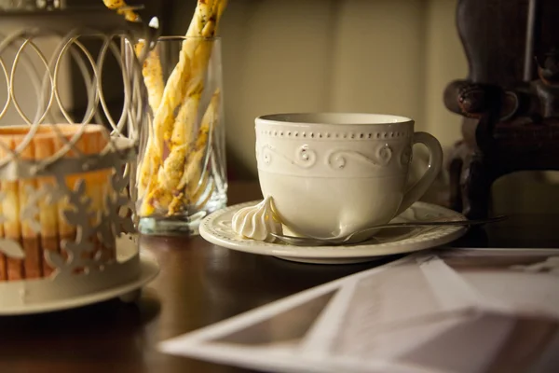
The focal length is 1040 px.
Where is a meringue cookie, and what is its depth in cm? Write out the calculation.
Location: (258, 221)
Endpoints: (231, 223), (280, 221)
Span in pixels = sqrt((280 - 231)**2 + (223 - 221)**2) = 49 px
True span ~ 2.9 cm
Distance from the camera = focal length * true span / span in pixels = 1040 * 2.9 / 49 = 61.6 cm
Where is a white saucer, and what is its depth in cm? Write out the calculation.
Location: (347, 253)
Endpoints: (206, 240), (465, 232)
Span in pixels = sqrt((465 - 206)**2 + (240 - 232)**2) = 259 px
True span ~ 15.0 cm
Distance from the camera = focal length * true span / span in pixels = 1040 * 15.0 / 259 = 60.2 cm
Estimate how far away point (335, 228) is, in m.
0.61
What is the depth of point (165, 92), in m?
0.67
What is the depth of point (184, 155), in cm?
67.8
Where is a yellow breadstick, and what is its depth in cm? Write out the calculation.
Location: (155, 103)
Endpoints: (142, 196), (153, 50)
Span in pixels = sqrt((153 - 142)**2 + (196 - 50)**2) = 146 px
True span ~ 9.5 cm
Distance from the camera = focal length * true span / span in pixels = 1040 * 9.5 / 146 = 67.7 cm
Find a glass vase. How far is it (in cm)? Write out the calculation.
Location: (183, 137)
Endpoints: (173, 234), (188, 38)
Span in pixels = sqrt((188 - 173)**2 + (234 - 38)**2) = 197 px
True span ~ 12.8 cm
Distance from the camera = focal length * true span / span in pixels = 1040 * 12.8 / 197 = 67.6 cm
